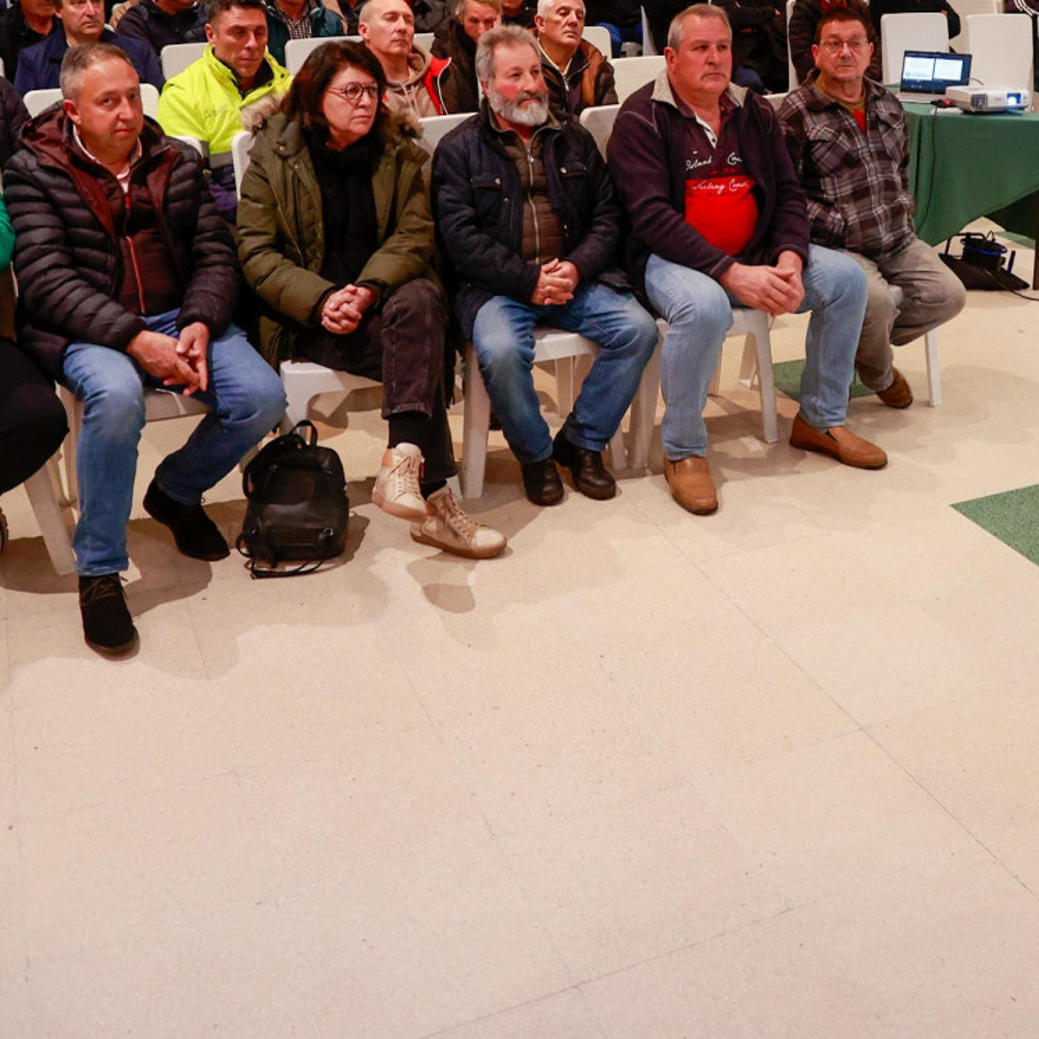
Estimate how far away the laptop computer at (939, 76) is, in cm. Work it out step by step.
Edge pixels: (900, 71), (969, 75)
True size ≈ 24.7 cm
Size in the image = √((969 − 900)² + (75 − 71)²) = 69 px
Focal length ≈ 1310 px
Distance = focal length × true size ÷ size in the image = 1310 × 24.7 ÷ 69 = 468.9 cm
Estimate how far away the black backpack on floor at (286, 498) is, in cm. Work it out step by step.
Edge pixels: (303, 420), (303, 574)
True size ≈ 33.5 cm
Size in the image = 574 − 420 = 154 px
Distance = focal length × true size ÷ size in the image = 1310 × 33.5 ÷ 154 = 285.0 cm
